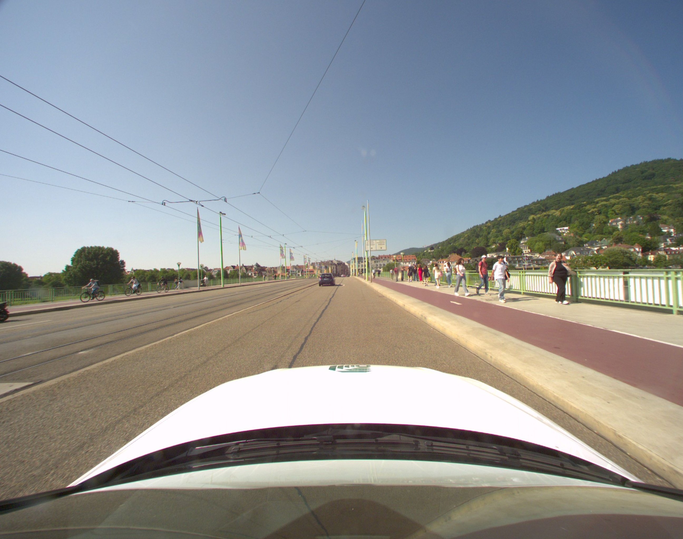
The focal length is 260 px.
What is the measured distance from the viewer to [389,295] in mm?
13936

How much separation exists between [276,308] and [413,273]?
18.1 m

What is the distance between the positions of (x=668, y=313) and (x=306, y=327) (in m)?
8.60

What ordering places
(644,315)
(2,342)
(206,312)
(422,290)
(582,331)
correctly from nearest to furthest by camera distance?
(582,331), (644,315), (2,342), (206,312), (422,290)

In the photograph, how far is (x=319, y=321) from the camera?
7795 millimetres

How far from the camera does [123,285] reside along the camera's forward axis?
25785 millimetres

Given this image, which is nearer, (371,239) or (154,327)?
(154,327)

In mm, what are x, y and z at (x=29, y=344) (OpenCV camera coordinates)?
(-7370, 1766, 5954)

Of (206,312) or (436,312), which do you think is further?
(206,312)

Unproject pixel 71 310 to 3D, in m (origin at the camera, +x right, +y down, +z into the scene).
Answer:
(-16.04, 2.43, 14.90)

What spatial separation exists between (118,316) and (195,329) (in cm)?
592

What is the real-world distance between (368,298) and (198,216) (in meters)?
26.8

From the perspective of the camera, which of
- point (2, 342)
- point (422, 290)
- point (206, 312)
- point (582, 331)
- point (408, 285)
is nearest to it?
point (582, 331)

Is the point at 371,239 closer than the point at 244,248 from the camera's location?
Yes

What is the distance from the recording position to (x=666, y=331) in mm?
4581

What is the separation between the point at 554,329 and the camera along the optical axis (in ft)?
16.8

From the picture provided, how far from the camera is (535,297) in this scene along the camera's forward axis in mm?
9634

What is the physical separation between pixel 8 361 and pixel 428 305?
1015 cm

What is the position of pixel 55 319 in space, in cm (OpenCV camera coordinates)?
(-1215, 212, 1068)

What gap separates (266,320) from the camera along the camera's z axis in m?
7.98

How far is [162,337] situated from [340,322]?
4.46 metres

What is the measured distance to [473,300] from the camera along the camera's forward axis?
960cm

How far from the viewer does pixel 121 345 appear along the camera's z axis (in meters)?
5.51
